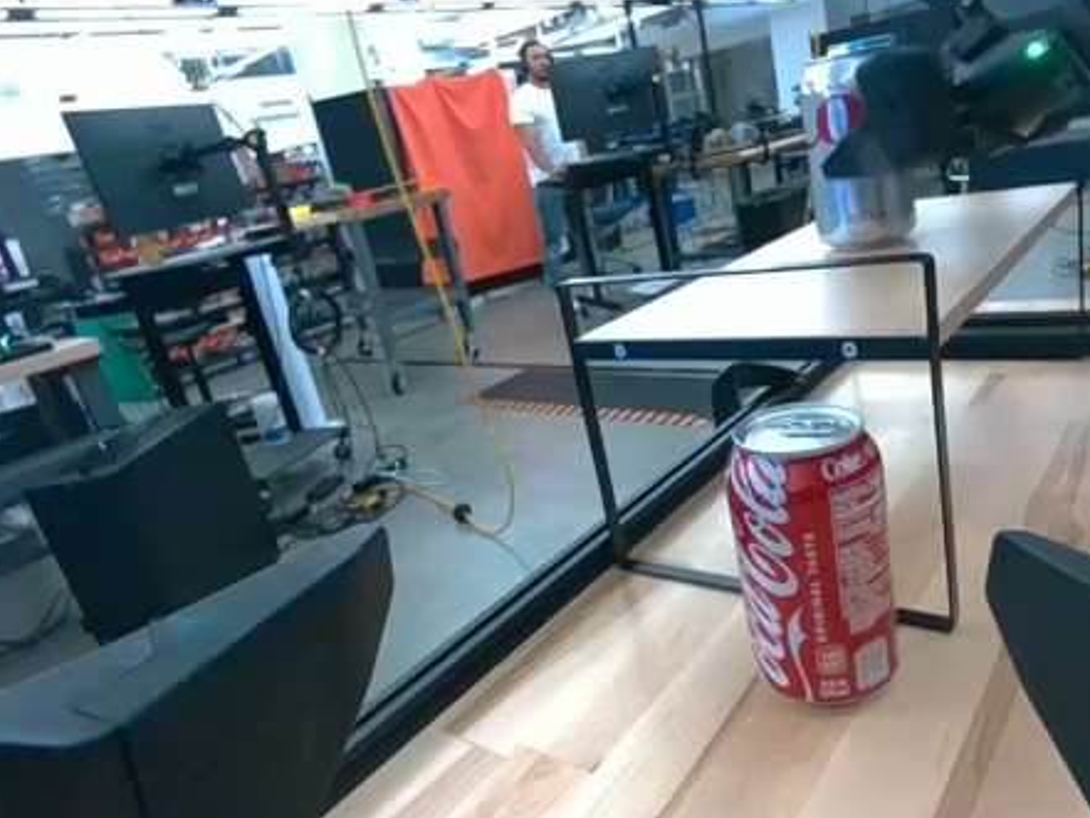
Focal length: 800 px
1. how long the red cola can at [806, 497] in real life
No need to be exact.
13 cm
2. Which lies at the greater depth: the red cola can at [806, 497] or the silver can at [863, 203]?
the silver can
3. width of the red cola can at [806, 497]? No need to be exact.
6 cm
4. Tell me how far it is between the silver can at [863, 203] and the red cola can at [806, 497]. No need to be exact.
32 cm
